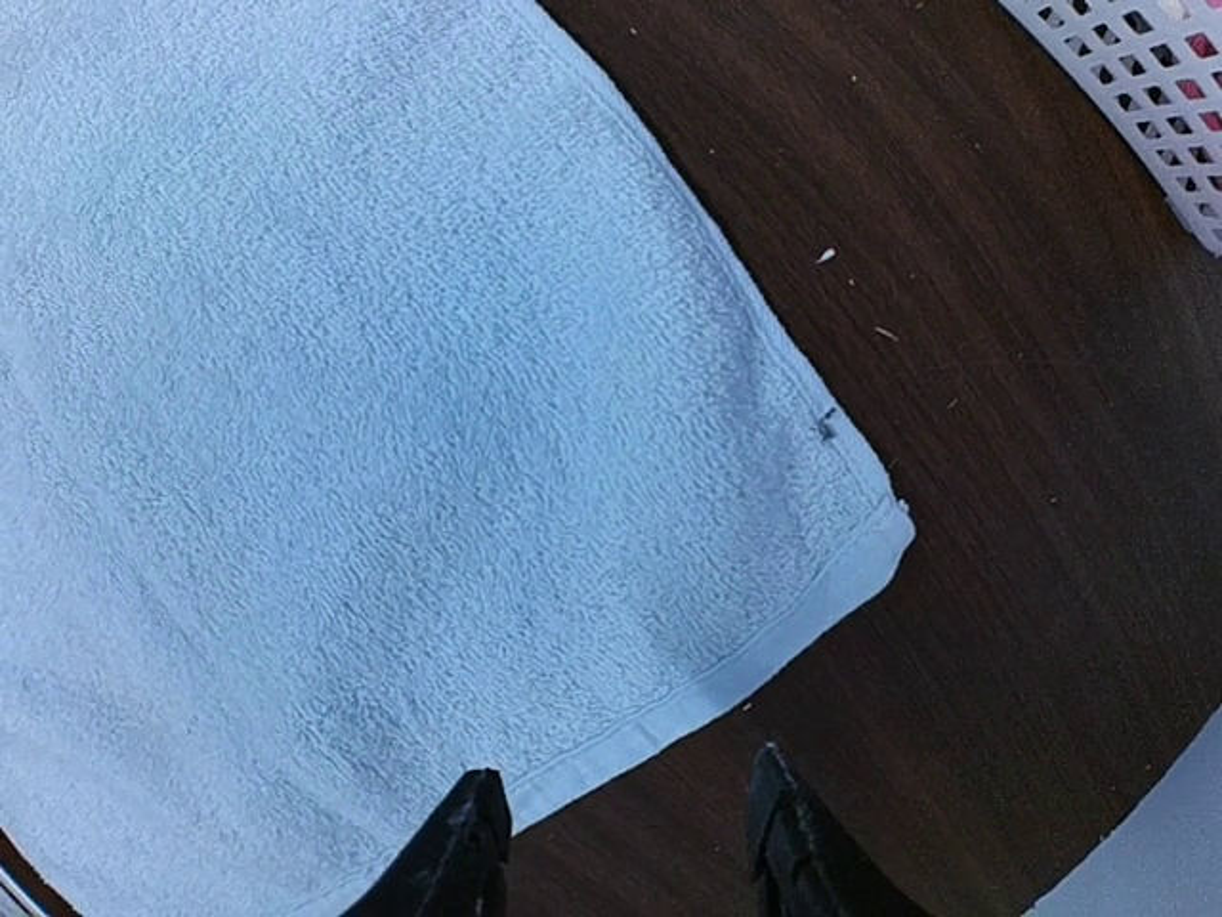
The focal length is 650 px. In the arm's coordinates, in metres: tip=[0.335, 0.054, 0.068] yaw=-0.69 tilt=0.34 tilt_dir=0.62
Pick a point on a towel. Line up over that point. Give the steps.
Towel: pixel (426, 463)
Where the gripper would land: (607, 665)
Gap right in the picture ≈ -0.039 m
Gap up in the picture ≈ 0.049 m
Picture right, in the arm's axes = (cos(yaw), sin(yaw)) = (cos(-0.69), sin(-0.69)) = (0.771, -0.637)
Picture up, in the arm's axes = (-sin(yaw), cos(yaw)) = (0.637, 0.771)
Move = gap right × picture right + gap up × picture up = -0.039 × (0.771, -0.637) + 0.049 × (0.637, 0.771) = (0.001, 0.063) m
Target = tip + move = (0.335, 0.054) + (0.001, 0.063) = (0.336, 0.117) m
Distance to move = √(0.001² + 0.063²) = 0.063 m
Lined up before the move (within 0.02 m)? 0.063 ≥ 0.02, so no
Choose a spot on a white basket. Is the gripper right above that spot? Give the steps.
White basket: pixel (1096, 42)
Where the gripper would land: (607, 665)
Gap right in the picture ≈ 0.133 m
Gap up in the picture ≈ 0.159 m
Picture right, in the arm's axes = (cos(yaw), sin(yaw)) = (cos(-0.69), sin(-0.69)) = (0.771, -0.637)
Picture up, in the arm's axes = (-sin(yaw), cos(yaw)) = (0.637, 0.771)
Move = gap right × picture right + gap up × picture up = 0.133 × (0.771, -0.637) + 0.159 × (0.637, 0.771) = (0.204, 0.038) m
Target = tip + move = (0.335, 0.054) + (0.204, 0.038) = (0.539, 0.092) m
Distance to move = √(0.204² + 0.038²) = 0.208 m
Lined up (within 0.02 m)? 0.208 ≥ 0.02, so no
